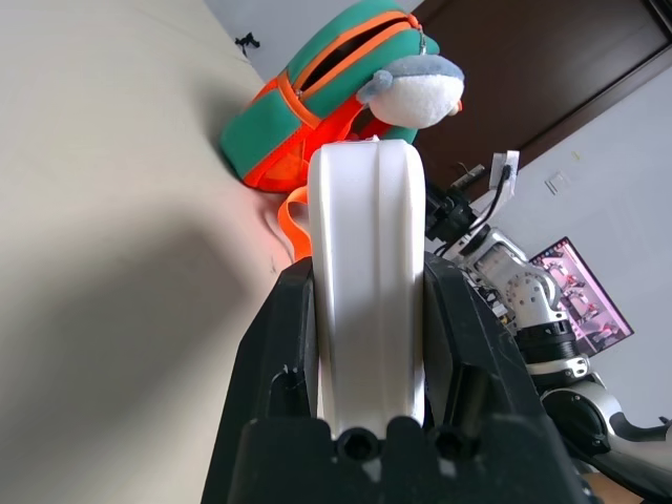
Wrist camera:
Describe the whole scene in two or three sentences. A black gripper holds a smooth white object above a pale surface. Beyond it is a green and orange bag with a grey and white plush toy hanging from it. A robot arm, a lit screen and a dark brown panel are visible on the right side.
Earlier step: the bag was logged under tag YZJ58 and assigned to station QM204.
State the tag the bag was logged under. Tag YZJ58.
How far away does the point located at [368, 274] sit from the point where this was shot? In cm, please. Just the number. 11
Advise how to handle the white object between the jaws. Keep a steady, gentle grip on its sides.
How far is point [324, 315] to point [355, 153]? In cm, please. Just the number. 4
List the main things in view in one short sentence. There is a white object in a black gripper, a green and orange bag, a plush toy, a robot arm and a lit screen.
